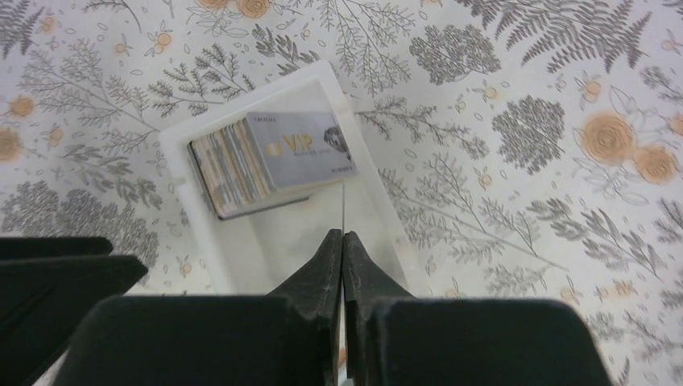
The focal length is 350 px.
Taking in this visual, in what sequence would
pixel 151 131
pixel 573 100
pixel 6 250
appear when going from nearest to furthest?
pixel 6 250
pixel 573 100
pixel 151 131

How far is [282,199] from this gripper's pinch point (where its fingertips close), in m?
0.111

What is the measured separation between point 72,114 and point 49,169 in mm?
54

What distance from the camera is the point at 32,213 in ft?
1.016

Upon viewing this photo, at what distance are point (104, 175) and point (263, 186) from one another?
7.30 inches

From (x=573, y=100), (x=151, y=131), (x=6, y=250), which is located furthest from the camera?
(x=151, y=131)

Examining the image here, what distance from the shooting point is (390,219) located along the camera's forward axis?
281 millimetres

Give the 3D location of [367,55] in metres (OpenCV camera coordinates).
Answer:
(0.019, -0.120, 0.296)

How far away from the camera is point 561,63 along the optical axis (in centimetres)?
28.3

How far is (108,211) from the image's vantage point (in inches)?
11.96

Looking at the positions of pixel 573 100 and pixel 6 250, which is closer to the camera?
pixel 6 250

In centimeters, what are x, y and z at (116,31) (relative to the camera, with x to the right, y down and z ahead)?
(-21.0, -15.2, 31.7)

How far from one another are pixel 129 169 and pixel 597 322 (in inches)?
15.96

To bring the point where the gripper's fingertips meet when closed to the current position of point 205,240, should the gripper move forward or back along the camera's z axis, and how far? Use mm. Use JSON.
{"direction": "forward", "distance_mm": 66}

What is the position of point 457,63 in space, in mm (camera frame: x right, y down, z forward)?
(94, -111, 289)

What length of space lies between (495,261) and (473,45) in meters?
0.179

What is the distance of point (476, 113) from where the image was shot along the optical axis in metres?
0.285

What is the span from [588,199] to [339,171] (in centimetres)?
19.8

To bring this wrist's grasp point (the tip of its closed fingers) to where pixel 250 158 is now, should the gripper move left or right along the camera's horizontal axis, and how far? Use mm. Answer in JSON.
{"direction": "left", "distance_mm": 58}

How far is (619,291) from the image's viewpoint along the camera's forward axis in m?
0.265

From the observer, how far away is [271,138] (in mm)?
227

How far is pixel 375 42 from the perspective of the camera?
29.6 centimetres

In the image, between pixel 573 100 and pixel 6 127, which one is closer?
pixel 573 100

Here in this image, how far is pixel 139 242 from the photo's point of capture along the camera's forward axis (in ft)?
0.982

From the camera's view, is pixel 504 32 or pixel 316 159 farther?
pixel 504 32

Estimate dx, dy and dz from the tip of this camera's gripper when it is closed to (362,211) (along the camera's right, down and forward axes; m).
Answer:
(0.015, -0.007, 0.136)

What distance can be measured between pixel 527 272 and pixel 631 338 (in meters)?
0.089
